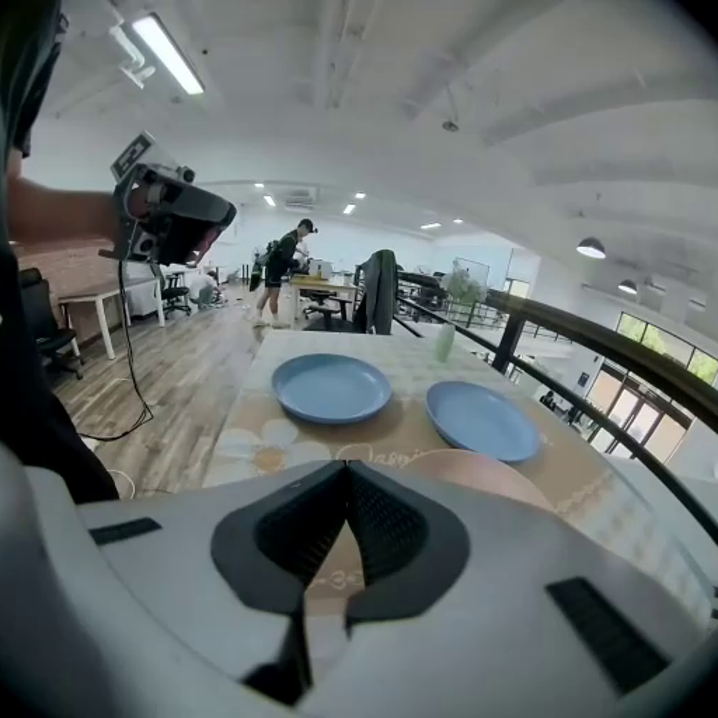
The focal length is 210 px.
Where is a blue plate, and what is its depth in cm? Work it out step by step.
Location: (319, 387)
Endpoints: (274, 389), (390, 389)
Size in the image = 390 − 274 = 116 px
True size ≈ 24.5 cm
Depth = focal length × true size ÷ size in the image = 210 × 24.5 ÷ 116 = 44.4 cm
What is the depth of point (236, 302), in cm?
418.1
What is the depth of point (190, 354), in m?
2.020
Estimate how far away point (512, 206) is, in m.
3.014
